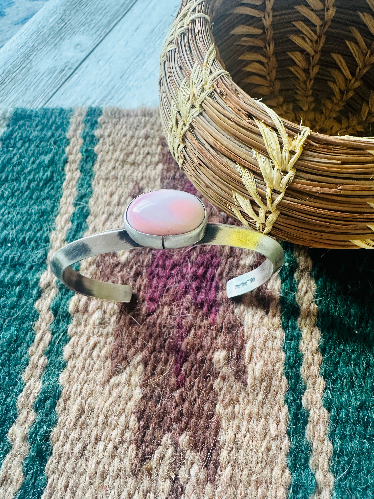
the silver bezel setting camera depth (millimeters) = 160
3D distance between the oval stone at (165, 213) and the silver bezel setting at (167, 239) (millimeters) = 7
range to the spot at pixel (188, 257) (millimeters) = 213
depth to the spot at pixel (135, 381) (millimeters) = 190
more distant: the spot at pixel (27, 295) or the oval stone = spot at pixel (27, 295)
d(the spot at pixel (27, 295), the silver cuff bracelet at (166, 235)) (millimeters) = 69
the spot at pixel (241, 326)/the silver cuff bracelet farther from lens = spot at pixel (241, 326)
